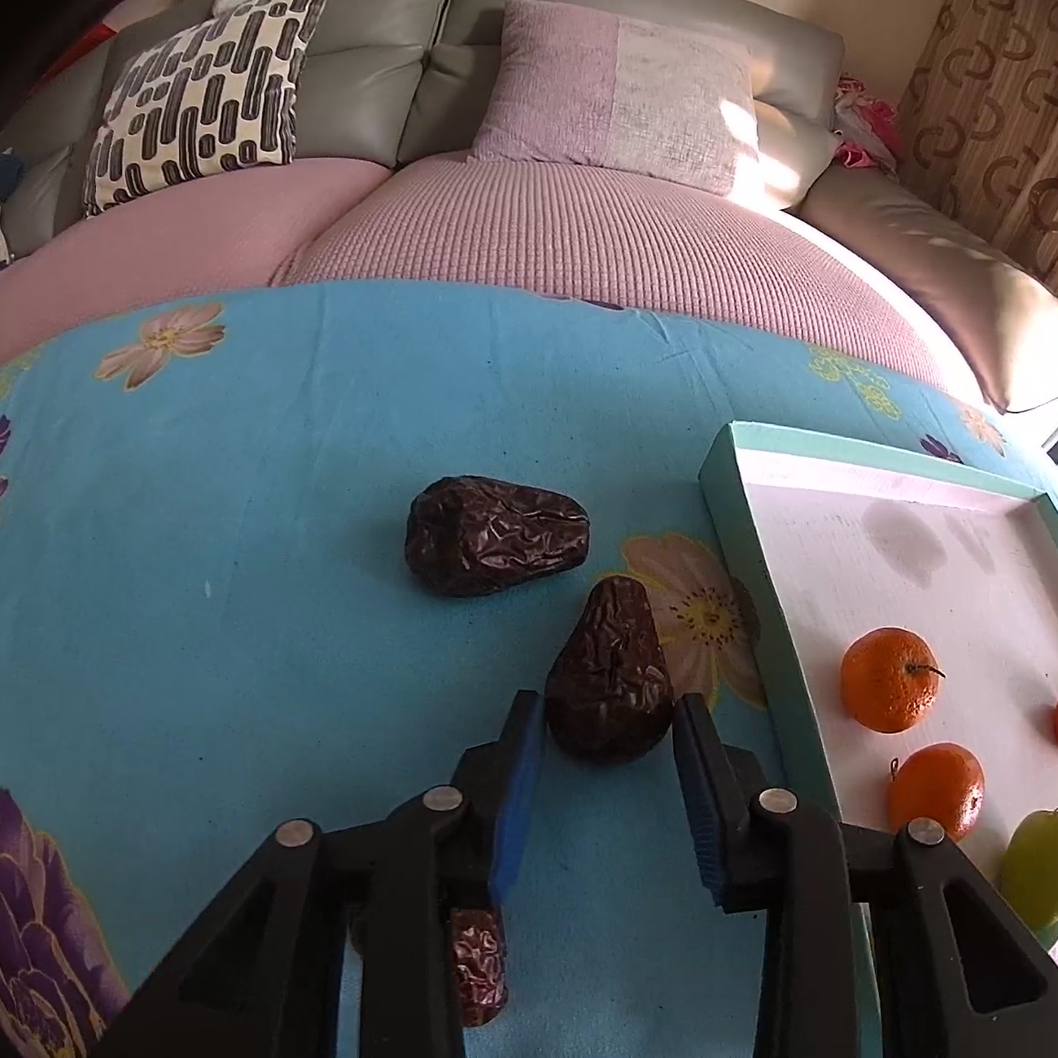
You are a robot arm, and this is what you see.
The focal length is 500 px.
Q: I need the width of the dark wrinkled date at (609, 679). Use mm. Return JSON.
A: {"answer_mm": 31}
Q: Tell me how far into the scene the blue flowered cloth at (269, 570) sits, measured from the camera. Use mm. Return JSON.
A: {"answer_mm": 133}
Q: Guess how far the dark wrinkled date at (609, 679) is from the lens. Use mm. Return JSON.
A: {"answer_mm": 117}
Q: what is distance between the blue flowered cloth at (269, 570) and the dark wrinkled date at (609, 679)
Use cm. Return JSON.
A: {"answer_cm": 11.2}
